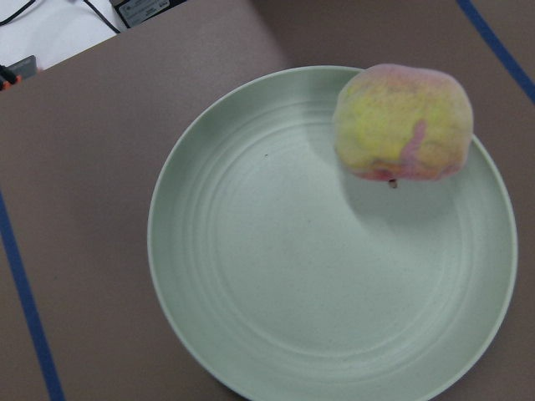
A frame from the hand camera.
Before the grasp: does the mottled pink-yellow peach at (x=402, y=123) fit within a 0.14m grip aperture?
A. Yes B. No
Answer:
A.
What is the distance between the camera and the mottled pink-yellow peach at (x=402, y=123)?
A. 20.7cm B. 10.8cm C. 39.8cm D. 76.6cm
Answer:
A.
